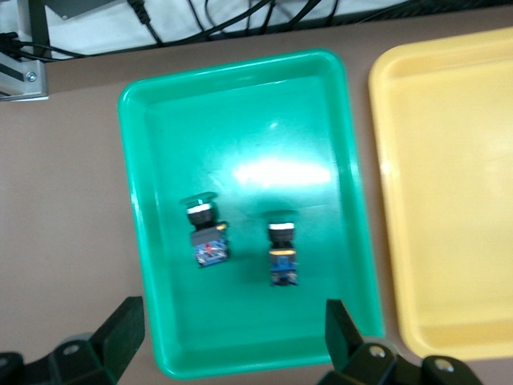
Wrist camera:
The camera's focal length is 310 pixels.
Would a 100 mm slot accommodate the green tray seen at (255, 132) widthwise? Nope
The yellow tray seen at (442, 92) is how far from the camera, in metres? 0.34 m
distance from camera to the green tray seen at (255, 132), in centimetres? 36 cm
